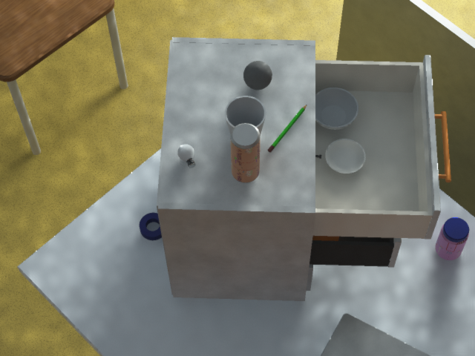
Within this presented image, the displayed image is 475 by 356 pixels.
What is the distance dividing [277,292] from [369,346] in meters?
0.229

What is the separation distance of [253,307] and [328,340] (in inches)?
7.07

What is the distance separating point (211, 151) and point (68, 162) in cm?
152.7

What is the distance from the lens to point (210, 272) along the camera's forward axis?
215.9cm

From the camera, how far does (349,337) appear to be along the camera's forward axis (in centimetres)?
222.5

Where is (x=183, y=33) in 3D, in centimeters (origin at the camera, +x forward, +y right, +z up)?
(365.6, -19.1, 51.2)

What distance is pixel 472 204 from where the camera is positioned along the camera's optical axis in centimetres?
291.4

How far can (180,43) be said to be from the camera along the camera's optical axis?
2091 mm

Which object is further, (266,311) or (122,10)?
(122,10)

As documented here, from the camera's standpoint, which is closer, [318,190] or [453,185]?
[318,190]

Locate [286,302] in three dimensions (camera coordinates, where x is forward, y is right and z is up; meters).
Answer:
(2.278, 0.107, -0.275)

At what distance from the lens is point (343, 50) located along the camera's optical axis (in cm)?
289.5

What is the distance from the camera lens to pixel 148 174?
7.998ft

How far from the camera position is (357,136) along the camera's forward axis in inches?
84.20

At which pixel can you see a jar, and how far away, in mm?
(452,239), 2230 mm

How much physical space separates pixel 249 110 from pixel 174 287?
19.27 inches

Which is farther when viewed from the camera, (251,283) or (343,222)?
(251,283)

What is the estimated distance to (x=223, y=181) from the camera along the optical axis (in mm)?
1936

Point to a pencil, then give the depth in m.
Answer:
(286, 129), 1.980 m
